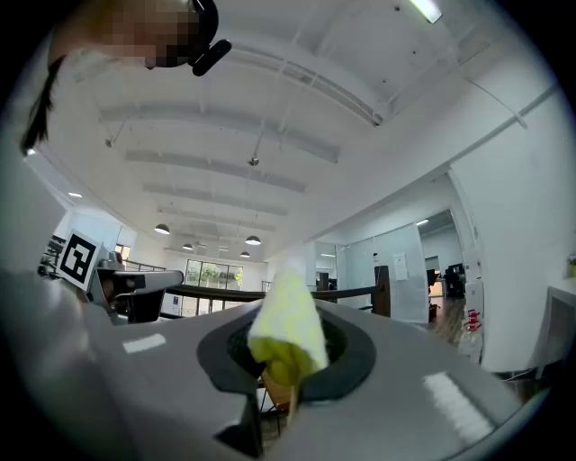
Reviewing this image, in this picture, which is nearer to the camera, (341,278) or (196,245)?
(341,278)

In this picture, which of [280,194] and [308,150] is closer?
[308,150]

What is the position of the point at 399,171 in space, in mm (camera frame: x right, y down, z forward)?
(1540, -822, 1490)

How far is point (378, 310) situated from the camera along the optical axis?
4.841ft

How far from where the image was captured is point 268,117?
2.13m

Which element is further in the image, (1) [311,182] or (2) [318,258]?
(2) [318,258]

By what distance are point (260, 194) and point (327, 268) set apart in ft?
11.10

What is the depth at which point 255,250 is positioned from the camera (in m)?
7.34

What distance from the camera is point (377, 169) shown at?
1838 millimetres

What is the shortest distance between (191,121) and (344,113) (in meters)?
2.88

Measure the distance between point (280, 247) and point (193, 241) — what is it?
489.4 cm

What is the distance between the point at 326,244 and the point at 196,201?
5018mm

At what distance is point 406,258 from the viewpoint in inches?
111.58

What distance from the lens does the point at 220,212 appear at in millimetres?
5308

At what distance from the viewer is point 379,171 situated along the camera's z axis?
180.6cm

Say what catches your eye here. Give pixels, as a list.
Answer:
- yellow cloth (285, 337)

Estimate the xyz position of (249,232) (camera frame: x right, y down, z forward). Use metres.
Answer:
(-1.912, 0.095, 6.703)

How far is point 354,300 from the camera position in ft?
13.14
